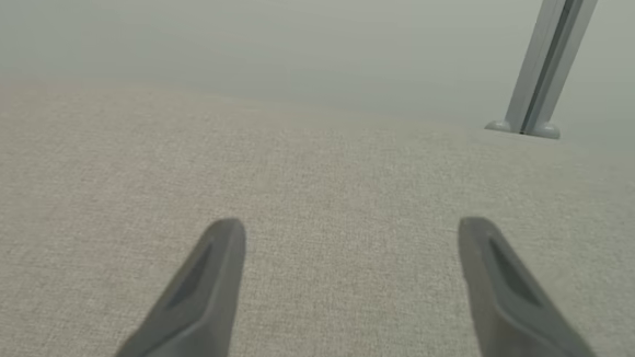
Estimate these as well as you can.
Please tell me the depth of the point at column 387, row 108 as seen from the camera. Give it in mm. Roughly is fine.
I'd estimate 764 mm.
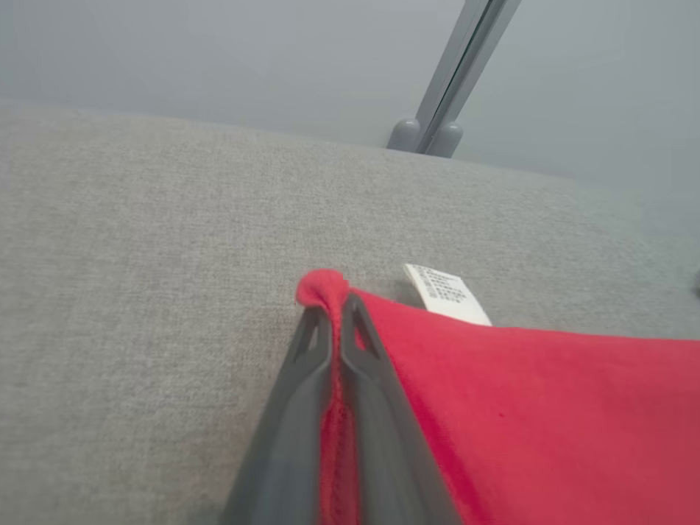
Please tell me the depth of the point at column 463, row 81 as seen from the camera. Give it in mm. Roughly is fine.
I'd estimate 514 mm.
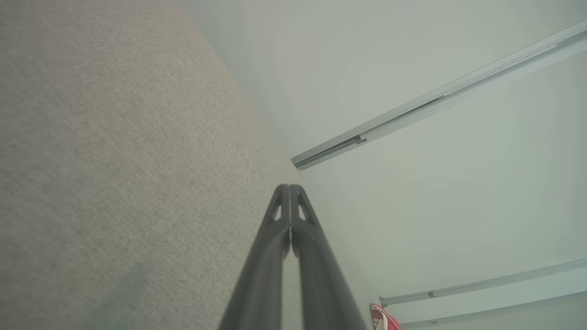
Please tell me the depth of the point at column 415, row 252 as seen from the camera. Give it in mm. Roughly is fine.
I'd estimate 1027 mm.
